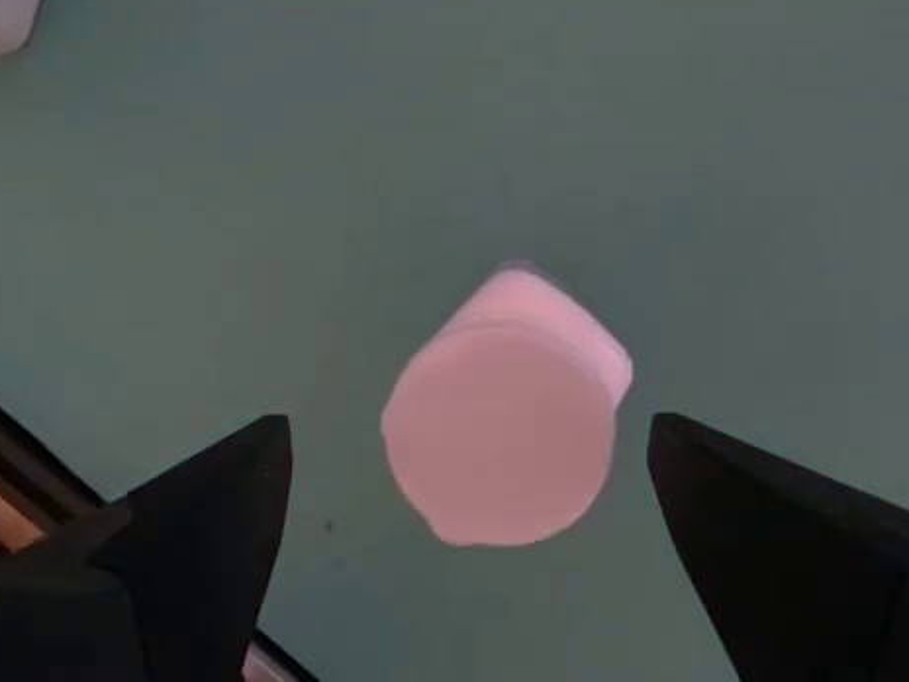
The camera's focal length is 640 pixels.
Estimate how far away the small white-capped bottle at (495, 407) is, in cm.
11.5
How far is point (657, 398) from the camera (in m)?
0.18
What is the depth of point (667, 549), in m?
0.19
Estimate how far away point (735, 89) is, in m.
0.17
